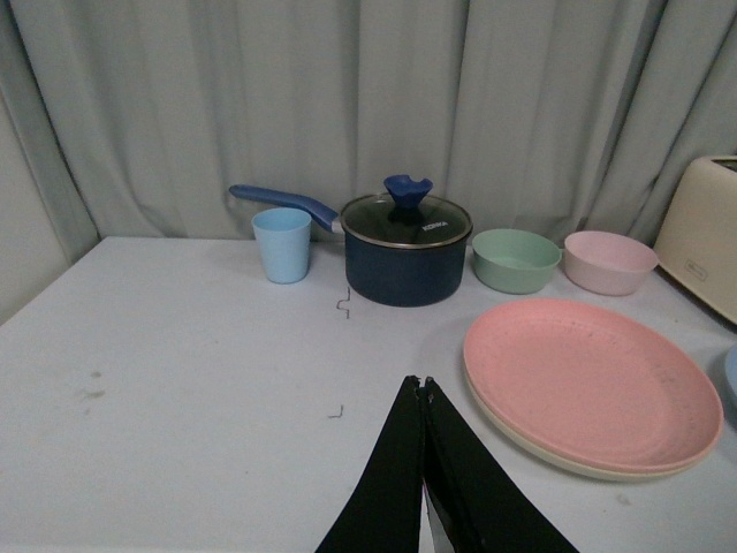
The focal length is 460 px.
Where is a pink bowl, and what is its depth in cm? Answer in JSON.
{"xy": [607, 275], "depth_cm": 59.8}
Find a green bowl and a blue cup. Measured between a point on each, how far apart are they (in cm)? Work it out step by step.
Green bowl: at (504, 254), depth ≈ 67.8 cm
Blue cup: at (280, 227), depth ≈ 63.2 cm
Difference across the image ≈ 32.4 cm
Depth difference = 67.8 - 63.2 = 4.6 cm
Total distance = √(difference across the image² + depth difference²) = √(32.4² + 4.6²) = 32.7 cm
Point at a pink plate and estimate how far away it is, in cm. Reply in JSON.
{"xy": [577, 380], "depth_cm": 46.1}
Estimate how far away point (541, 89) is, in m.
0.57
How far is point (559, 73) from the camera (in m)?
0.56
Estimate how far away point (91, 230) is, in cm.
70.4
